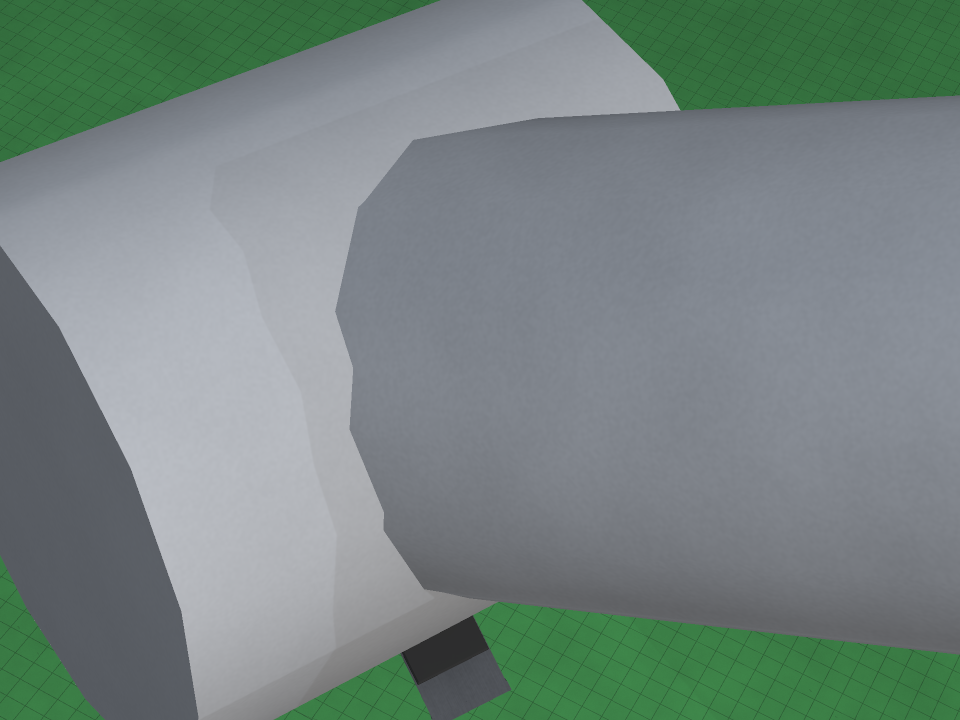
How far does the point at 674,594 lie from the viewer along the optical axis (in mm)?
275

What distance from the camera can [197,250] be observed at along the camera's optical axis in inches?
11.26

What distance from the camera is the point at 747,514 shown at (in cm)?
25.6

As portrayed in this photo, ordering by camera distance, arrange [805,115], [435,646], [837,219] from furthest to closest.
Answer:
[435,646]
[805,115]
[837,219]

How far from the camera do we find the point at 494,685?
50.1 cm

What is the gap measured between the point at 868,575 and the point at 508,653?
1.29 metres

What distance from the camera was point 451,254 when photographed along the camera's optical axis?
0.28 metres

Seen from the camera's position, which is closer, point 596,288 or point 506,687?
point 596,288

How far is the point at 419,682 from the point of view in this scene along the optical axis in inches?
19.49

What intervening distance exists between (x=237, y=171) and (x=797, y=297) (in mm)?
88

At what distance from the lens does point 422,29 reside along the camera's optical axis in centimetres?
32.8

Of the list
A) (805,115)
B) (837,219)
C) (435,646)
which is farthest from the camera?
(435,646)

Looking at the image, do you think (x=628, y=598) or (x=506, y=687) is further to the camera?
(x=506, y=687)

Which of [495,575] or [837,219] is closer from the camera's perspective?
[837,219]

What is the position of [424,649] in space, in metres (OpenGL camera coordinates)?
(-0.013, -0.067, -0.496)

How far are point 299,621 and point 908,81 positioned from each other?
176.9cm

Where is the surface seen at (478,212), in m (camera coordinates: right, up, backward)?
(0.000, 0.020, -0.282)

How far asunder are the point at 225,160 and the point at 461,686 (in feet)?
0.76

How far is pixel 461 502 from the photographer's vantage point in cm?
28.2

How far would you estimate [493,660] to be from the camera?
50.2cm

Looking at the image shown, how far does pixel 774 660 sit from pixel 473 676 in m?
1.07

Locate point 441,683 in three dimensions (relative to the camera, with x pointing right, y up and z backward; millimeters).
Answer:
(-9, -76, -501)
